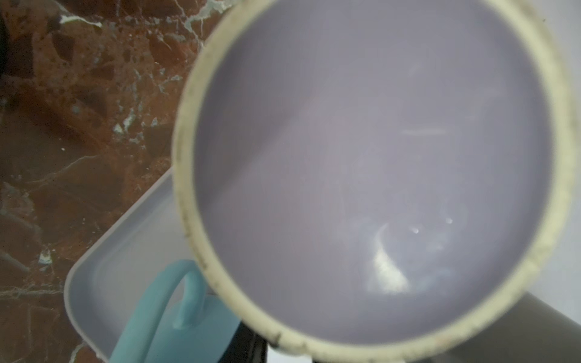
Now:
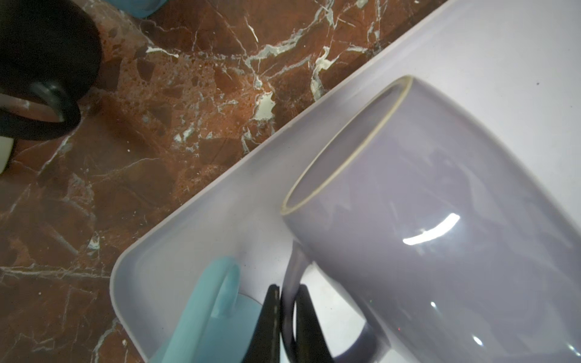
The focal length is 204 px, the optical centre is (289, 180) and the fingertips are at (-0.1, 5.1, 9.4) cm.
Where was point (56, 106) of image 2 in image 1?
out of view
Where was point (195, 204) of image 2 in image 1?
[147, 205]
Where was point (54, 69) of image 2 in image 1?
out of view
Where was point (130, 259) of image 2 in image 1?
[86, 271]
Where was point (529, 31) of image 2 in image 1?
out of view
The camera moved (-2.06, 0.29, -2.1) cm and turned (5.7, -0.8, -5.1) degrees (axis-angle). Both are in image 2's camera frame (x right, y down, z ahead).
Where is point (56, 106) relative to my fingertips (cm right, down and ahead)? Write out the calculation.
Same point in image 1: out of view, so can't triangulate
Estimated depth ≈ 14.0 cm
Right of the camera ≈ -16.1 cm
Down from the camera ≈ -4.8 cm
From the fingertips = (right, down, depth) - fingertips = (-16.1, -4.8, 14.0) - (-0.1, 5.1, 9.4) = (-16.0, -9.9, 4.6) cm
Between the fingers? no
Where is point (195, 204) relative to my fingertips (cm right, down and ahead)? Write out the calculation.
Same point in image 1: (147, 205)
Lens distortion: small
Corrected for the turn = (147, 205) rotated by (-5.7, 0.8, 5.1) degrees = (147, 213)
Disparity in x = 147 - 195 = -48 px
Pixels from centre = 147 - 289 = -142 px
Depth = (focal length · move right - pixels from centre · move ahead) / disparity = (204 · (-2.06) - (-142) · (-2.1)) / (-48) = (-420.24 - 298.2) / (-48) = -718.44 / (-48) = 15.0 cm
Right of the camera ≈ -6.9 cm
Down from the camera ≈ 1.6 cm
From the fingertips = (right, down, depth) - fingertips = (-6.9, 1.6, 15.0) - (-0.1, 5.1, 9.4) = (-6.8, -3.5, 5.6) cm
Between the fingers? no
